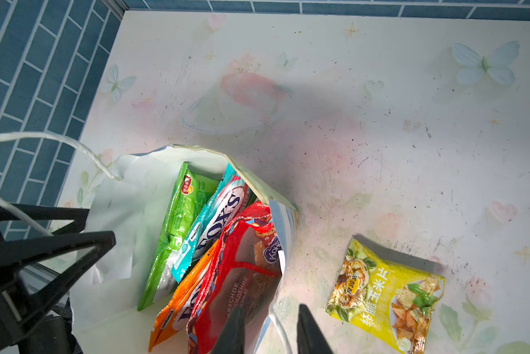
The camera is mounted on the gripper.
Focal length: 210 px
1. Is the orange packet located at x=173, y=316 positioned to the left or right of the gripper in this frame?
left
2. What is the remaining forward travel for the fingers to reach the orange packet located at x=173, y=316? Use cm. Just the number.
8.5
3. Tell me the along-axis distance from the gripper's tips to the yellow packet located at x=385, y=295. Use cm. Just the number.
17.0
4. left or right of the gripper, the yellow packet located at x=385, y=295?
right
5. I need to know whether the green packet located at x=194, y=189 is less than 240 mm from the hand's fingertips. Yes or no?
Yes.
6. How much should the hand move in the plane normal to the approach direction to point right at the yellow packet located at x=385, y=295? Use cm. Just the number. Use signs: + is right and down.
[19.0, 19.5]
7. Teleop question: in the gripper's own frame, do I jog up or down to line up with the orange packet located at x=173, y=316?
down
